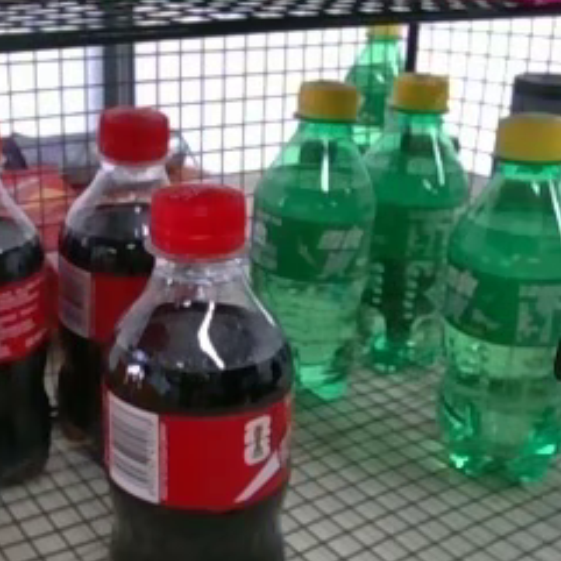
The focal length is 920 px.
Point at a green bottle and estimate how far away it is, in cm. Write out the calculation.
Position in the image: (520, 278)
Endpoints: (493, 472), (541, 115)
Apparent size = sqrt((541 - 493)**2 + (472 - 115)**2) = 360 px
Real size ~ 15.2 cm
Depth = focal length * real size / apparent size = 920 * 15.2 / 360 = 38.8 cm
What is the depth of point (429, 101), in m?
0.459
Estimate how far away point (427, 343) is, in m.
0.478
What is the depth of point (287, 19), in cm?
24.7
